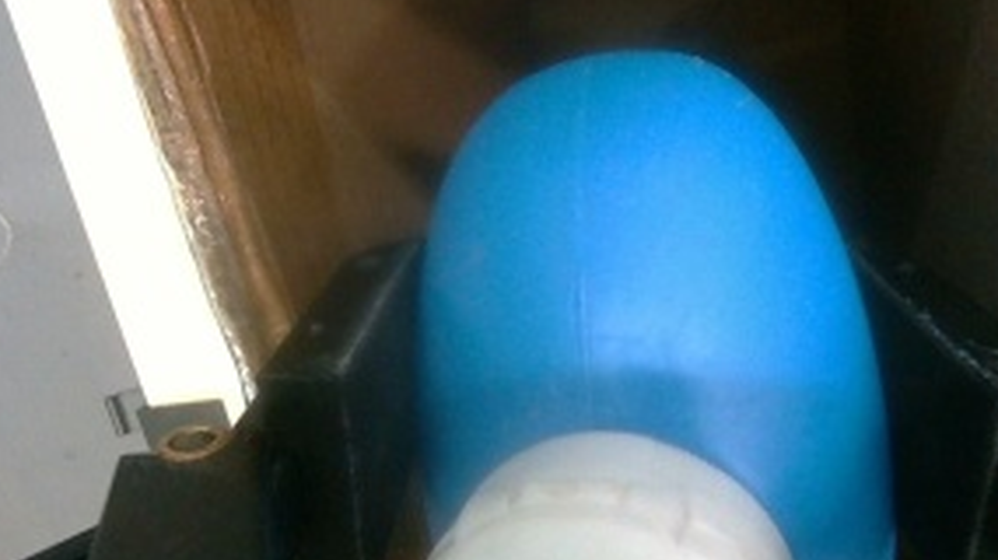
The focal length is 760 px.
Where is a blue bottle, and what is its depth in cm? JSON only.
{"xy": [642, 306], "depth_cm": 7.8}
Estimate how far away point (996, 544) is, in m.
0.074
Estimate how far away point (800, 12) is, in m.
0.211
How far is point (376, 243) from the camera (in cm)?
12.2
